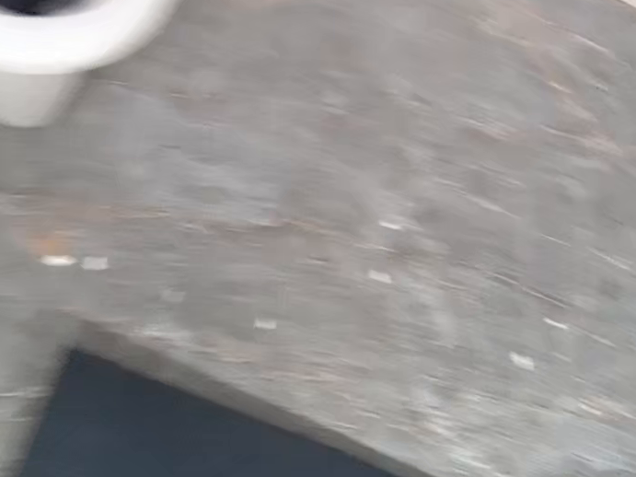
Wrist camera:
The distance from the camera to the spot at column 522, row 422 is 29.3 cm.
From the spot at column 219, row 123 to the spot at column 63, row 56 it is 10.0 cm.
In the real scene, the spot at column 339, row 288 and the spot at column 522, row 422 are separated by 9.6 cm, point to point.
